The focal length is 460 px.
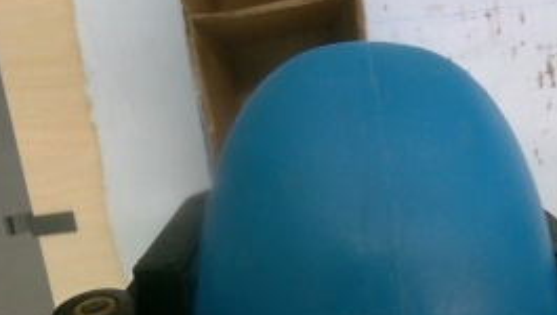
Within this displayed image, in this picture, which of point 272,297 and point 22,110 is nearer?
point 272,297

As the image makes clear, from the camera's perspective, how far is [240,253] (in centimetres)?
7.2

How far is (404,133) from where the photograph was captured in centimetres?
7.5

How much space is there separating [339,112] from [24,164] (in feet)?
1.554

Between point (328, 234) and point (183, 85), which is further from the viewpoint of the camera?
point (183, 85)

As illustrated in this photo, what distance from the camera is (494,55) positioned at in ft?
1.382

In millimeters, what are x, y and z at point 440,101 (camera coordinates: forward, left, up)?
(81, -29, 10)

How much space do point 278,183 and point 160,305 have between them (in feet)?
0.093

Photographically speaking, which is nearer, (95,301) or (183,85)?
(95,301)

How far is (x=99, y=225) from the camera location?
1.546ft

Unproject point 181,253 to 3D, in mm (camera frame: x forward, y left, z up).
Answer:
(80, 17, -17)

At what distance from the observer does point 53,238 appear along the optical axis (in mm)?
477

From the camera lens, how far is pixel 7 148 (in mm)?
1132

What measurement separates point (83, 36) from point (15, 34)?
0.230 ft

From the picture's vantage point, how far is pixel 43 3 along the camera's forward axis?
0.454m

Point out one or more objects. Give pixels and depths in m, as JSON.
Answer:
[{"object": "bottle", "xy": [381, 242], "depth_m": 0.066}, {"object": "carton", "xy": [272, 9], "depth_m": 0.267}]

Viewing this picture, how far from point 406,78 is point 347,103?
13 mm

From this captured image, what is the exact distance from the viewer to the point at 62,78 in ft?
1.508
